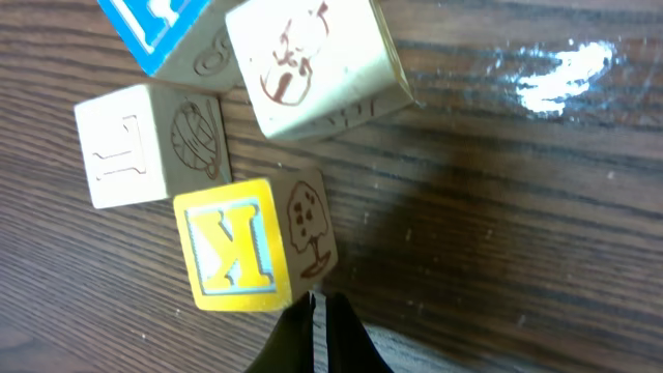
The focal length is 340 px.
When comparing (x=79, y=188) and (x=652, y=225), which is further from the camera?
(x=79, y=188)

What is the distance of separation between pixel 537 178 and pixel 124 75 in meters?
0.143

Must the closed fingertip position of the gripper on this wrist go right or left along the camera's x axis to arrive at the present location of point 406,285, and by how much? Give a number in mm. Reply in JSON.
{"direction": "right", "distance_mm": 23}

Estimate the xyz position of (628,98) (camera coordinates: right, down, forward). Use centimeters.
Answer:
(6.7, -1.9, 7.4)

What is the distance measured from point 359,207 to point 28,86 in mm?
161

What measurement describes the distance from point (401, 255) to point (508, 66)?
5.6cm

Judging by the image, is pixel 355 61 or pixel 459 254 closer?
pixel 355 61

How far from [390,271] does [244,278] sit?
4.3cm

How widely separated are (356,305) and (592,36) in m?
0.091

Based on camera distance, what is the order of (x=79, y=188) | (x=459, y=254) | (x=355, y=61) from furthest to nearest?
(x=79, y=188) > (x=459, y=254) > (x=355, y=61)

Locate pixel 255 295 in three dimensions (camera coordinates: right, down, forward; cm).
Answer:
(-1.7, 2.5, 7.7)

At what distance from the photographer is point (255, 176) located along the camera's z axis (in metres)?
0.111

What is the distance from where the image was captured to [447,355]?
9.5cm

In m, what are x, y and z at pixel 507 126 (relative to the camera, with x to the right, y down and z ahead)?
(0.045, -0.015, 0.083)

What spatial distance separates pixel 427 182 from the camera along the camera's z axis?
0.092 m

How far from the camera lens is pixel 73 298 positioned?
15.3 centimetres

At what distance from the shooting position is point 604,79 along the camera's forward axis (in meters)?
0.075

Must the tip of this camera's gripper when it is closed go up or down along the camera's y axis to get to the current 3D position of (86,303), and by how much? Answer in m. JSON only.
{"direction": "down", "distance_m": 0.018}

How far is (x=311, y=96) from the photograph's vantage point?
2.69 inches

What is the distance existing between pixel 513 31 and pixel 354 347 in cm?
8.0

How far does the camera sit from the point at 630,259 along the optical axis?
7.7 centimetres

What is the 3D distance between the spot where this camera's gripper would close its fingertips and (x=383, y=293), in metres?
0.017

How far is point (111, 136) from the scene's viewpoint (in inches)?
3.60

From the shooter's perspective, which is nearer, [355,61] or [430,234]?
[355,61]

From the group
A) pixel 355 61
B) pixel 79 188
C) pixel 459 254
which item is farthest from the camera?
pixel 79 188

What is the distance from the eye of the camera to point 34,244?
16.0 centimetres

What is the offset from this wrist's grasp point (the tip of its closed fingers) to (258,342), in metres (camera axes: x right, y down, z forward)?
(-0.024, 0.021, 0.023)
